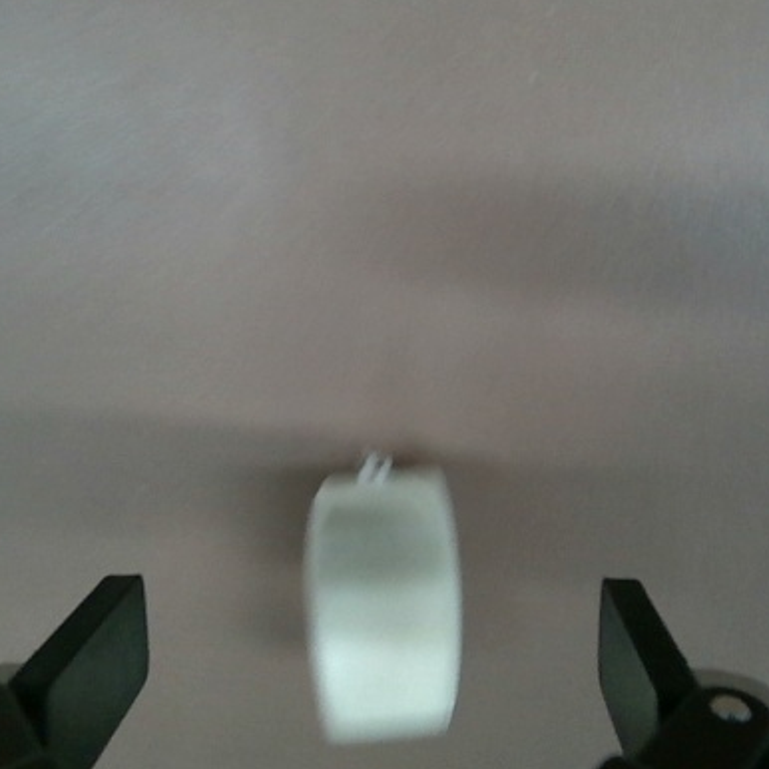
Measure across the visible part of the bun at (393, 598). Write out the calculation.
Physical size ≈ 3.8 cm
Endpoints: (305, 598), (461, 598)
Size in pixels = 461 - 305 = 156 px
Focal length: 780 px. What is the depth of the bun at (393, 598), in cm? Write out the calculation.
Distance from the camera = focal length · physical size / size in pixels = 780 · 3.8 / 156 = 19.0 cm
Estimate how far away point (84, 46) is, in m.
0.19
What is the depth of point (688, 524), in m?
0.22
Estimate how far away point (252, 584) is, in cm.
22.0
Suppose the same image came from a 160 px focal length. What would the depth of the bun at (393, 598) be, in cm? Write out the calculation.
Distance from the camera = focal length · physical size / size in pixels = 160 · 3.8 / 156 = 3.9 cm
